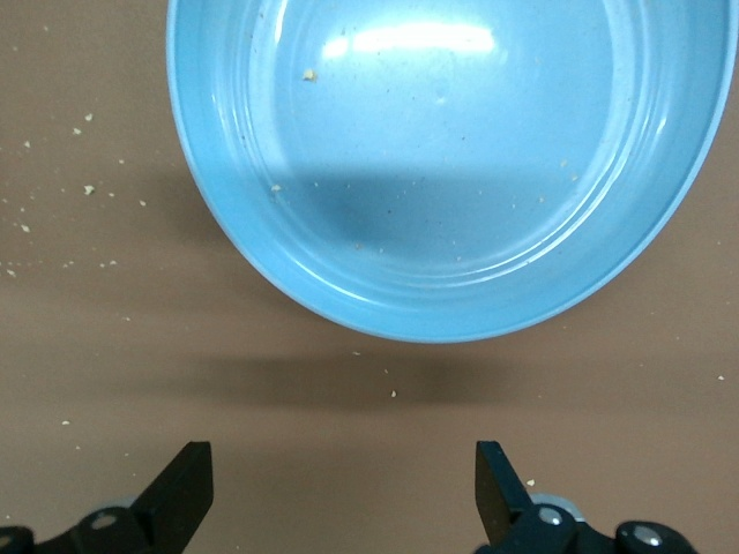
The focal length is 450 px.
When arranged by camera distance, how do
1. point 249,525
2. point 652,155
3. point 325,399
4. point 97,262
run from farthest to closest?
point 249,525 → point 325,399 → point 97,262 → point 652,155

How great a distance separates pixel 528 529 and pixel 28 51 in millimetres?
238

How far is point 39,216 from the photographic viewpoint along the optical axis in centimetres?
19.8

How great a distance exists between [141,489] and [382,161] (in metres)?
0.23

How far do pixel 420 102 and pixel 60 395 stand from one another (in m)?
0.23

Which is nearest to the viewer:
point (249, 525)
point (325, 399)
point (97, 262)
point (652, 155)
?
point (652, 155)

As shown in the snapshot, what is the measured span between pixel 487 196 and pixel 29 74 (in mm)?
193

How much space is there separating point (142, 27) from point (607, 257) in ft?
0.68

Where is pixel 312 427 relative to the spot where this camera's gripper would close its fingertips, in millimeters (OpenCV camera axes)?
(-22, 16, 75)

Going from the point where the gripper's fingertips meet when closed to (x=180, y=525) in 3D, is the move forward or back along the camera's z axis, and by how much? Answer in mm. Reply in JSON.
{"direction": "back", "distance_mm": 38}

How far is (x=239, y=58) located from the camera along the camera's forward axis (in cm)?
16.8

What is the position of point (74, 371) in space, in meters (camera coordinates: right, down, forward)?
(-0.152, 0.045, 0.225)

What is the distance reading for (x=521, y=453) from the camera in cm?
24.7

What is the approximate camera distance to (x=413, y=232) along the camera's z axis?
0.644ft

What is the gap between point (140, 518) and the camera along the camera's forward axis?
0.364 feet

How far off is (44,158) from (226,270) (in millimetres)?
89

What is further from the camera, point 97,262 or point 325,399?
point 325,399

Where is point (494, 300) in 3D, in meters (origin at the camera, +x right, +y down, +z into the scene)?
(0.053, 0.008, 0.196)

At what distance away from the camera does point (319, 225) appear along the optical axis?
194 mm

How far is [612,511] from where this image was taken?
0.864 ft

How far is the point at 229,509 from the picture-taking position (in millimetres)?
258

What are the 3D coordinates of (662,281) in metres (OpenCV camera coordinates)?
(0.139, 0.000, 0.214)

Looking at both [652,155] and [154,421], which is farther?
[154,421]

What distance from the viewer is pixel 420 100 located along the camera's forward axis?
0.18 metres

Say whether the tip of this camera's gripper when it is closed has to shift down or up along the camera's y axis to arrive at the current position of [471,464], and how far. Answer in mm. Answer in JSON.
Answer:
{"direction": "down", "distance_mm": 40}

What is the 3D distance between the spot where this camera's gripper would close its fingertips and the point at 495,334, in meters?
0.08

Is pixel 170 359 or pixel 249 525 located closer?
pixel 170 359
